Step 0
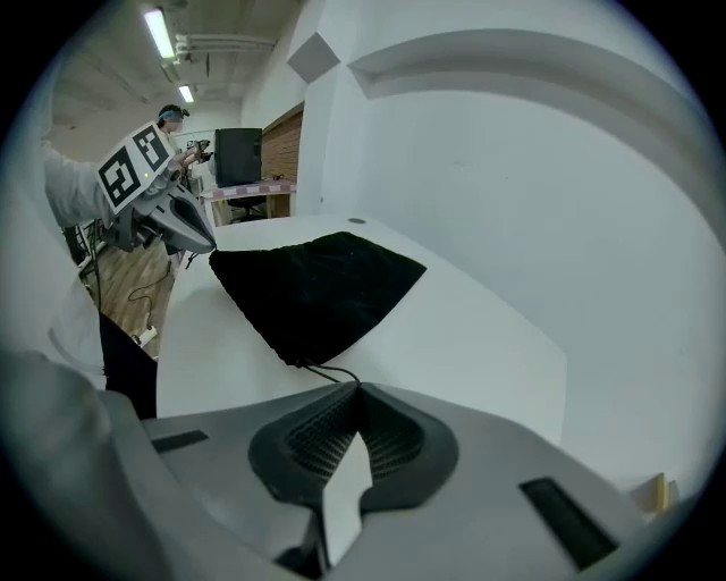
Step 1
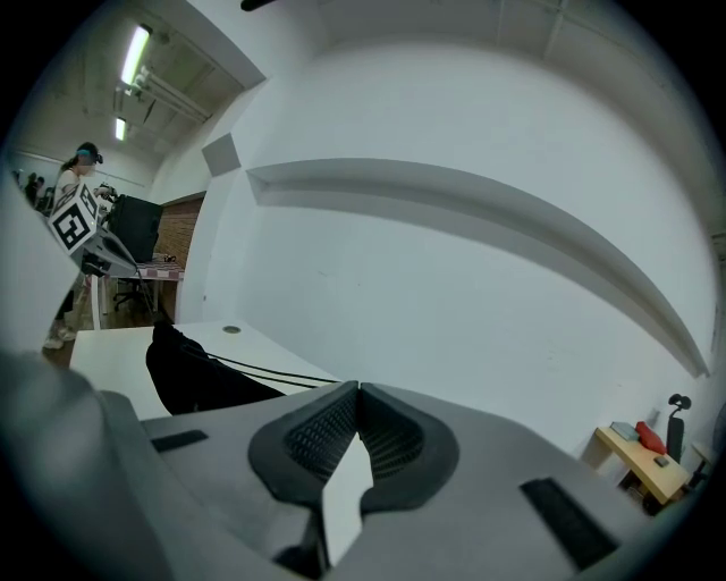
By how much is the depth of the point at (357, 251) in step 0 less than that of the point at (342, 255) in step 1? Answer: 12.3 inches
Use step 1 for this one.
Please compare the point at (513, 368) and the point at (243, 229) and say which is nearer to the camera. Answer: the point at (513, 368)
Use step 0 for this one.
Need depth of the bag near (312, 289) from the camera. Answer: around 9.7 inches
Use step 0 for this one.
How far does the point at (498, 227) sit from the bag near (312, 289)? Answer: around 23.3 inches
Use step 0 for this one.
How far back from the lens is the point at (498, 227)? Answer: around 17.7 inches
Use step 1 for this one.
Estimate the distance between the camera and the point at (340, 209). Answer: around 27.5 inches
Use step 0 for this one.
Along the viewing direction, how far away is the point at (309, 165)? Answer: around 33.5 inches
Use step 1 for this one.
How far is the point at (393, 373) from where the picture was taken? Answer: around 24.6 inches
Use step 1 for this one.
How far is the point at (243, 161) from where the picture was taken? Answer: around 26.3 inches
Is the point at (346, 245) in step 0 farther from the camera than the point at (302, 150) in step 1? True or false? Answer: false
